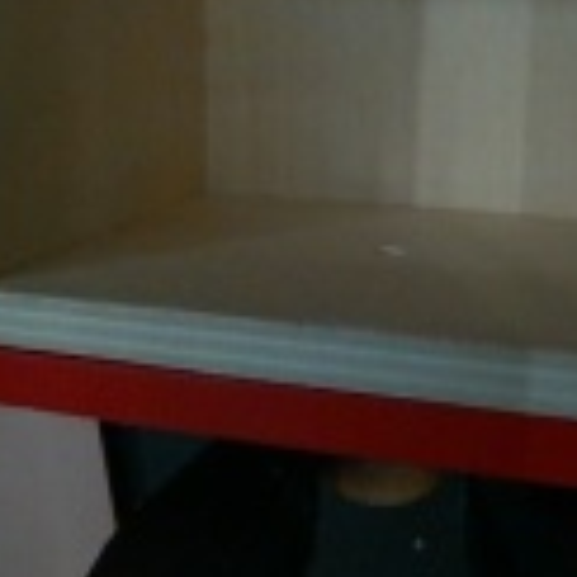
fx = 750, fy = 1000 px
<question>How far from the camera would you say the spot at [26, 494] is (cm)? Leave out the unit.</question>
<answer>19.0</answer>
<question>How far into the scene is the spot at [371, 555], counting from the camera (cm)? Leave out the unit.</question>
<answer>16.7</answer>
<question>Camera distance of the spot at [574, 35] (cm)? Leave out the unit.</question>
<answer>13.8</answer>
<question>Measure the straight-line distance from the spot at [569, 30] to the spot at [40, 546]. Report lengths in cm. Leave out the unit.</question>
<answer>15.3</answer>
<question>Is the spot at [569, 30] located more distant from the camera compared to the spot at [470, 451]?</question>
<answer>yes</answer>
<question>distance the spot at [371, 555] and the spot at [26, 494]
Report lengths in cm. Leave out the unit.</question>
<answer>8.8</answer>
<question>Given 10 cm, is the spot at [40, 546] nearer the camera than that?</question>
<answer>no</answer>
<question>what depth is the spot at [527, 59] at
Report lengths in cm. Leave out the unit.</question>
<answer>14.0</answer>
